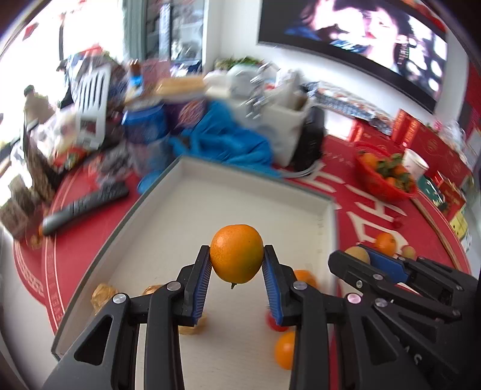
Because of the red basket located at [375, 183], which side of the frame is the safe lane, right or left?
(A) left
(B) right
Answer: (A) left
Hit the red basket located at [375, 183] from its right side, as seen in the image: would it move toward the picture's middle?
(A) yes
(B) no
Answer: (A) yes
